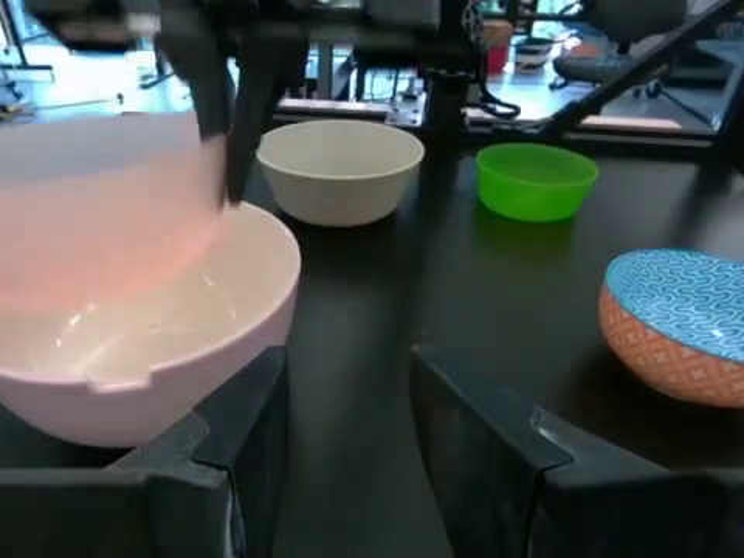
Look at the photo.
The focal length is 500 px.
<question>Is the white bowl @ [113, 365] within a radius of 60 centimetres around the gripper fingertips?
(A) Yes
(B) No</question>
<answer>A</answer>
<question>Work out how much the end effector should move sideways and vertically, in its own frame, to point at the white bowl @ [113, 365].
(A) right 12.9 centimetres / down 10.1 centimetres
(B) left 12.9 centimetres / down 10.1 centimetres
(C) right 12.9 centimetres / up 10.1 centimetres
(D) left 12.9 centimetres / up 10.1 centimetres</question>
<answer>B</answer>
